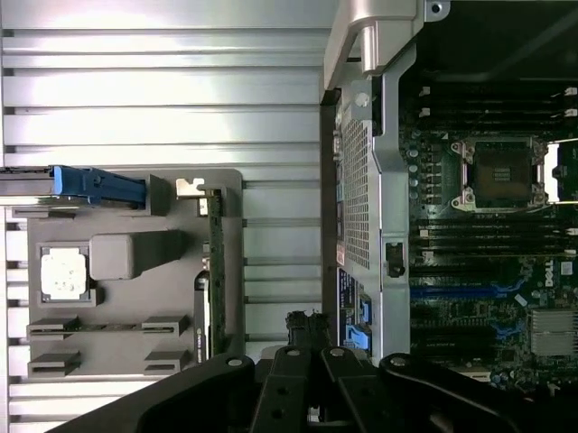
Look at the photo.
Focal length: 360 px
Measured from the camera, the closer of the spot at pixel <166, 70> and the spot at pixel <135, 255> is the spot at pixel <135, 255>.
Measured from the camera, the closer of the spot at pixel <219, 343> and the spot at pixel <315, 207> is the spot at pixel <219, 343>.
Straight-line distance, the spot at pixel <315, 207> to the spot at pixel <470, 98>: 18.8 cm.
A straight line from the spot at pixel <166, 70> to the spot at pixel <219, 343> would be 27.7 cm long.
